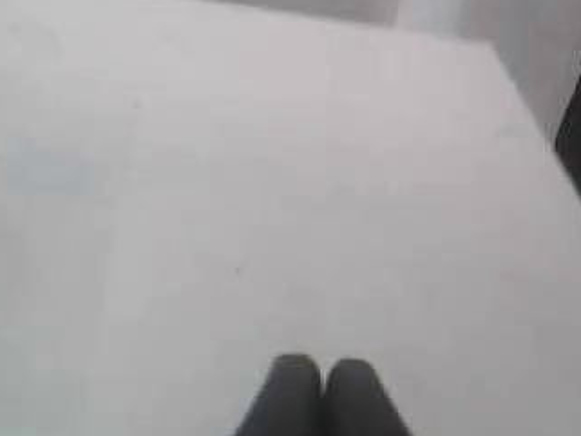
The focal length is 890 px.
Input: Work out how far the table at (111, 245) is from the camera's viewpoint. Use inches. Leave out the unit.
Output: 17.8
Input: Kindly provide the distance between the point at (426, 243) and the table at (111, 245). Use inches. Leave out the unit.
Output: 6.6
Input: I'm checking: the point at (31, 51) further than 20 in from the camera? (Y/N)
Output: Y
Input: What is the distance between the camera and the point at (194, 69)? Use inches. Leave out the unit.
Output: 25.3
Input: From the camera, how far is the point at (183, 239)? Use inches. Leave out the unit.
Output: 18.2
Input: How far into the scene is the point at (80, 187), counting from the camera? Use inches. Leave out the unit.
Output: 19.4
Input: Which is the more distant of the point at (444, 409) and the point at (95, 134)?
Output: point at (95, 134)
Input: distance camera the point at (426, 243)
Use inches. Leave out the unit.
Output: 19.2
